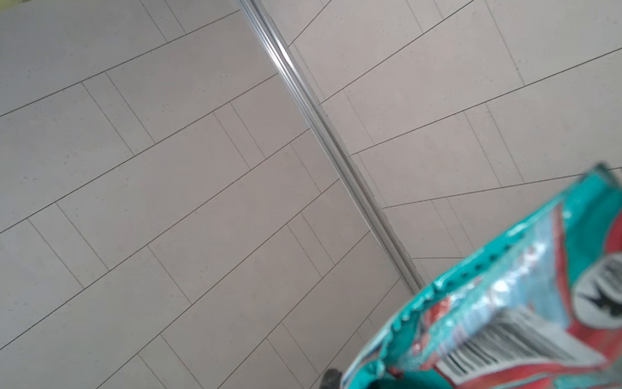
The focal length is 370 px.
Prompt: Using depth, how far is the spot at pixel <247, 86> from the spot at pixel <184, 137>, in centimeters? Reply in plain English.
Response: Straight line: 15.2 centimetres.

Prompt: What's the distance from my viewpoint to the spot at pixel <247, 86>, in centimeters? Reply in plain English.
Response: Somewhere near 72.4 centimetres.

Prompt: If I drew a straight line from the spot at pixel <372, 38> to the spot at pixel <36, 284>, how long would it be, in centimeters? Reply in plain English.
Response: About 59.2 centimetres.

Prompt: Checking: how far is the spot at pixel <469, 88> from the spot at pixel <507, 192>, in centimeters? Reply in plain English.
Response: Straight line: 16.4 centimetres.

